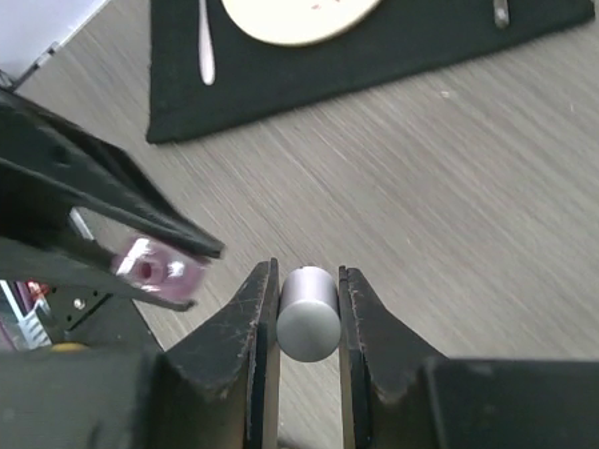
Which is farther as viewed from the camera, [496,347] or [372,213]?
[372,213]

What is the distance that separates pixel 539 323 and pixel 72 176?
1.188 feet

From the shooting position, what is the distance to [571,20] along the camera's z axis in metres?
0.445

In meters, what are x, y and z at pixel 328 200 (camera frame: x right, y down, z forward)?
(0.029, -0.023, 0.500)

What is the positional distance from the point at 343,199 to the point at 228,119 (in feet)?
0.509

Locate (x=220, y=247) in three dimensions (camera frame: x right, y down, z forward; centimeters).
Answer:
(-3.6, 1.0, 24.5)

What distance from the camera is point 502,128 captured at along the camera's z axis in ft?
1.505

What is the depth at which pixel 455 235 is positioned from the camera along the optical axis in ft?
1.481

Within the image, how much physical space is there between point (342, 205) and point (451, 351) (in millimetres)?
163

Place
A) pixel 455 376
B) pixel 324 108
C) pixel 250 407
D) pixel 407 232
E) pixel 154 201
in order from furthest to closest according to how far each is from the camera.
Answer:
pixel 324 108 > pixel 407 232 > pixel 154 201 > pixel 250 407 > pixel 455 376

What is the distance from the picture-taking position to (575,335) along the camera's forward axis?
1.315 feet

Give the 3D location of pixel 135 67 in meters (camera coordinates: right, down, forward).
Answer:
(-0.196, -0.189, 0.629)

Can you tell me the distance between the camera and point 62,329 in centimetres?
56.8

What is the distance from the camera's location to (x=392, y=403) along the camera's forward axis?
0.046 meters

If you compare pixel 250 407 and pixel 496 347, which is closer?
pixel 250 407

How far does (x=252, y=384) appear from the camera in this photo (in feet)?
0.247

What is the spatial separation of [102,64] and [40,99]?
9.6 cm

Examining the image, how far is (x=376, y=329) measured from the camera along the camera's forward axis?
0.093 m

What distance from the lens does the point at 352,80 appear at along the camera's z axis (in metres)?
0.512

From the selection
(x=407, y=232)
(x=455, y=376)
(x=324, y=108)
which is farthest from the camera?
(x=324, y=108)

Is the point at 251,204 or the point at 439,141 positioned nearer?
the point at 439,141

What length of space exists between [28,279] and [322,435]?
0.315 metres
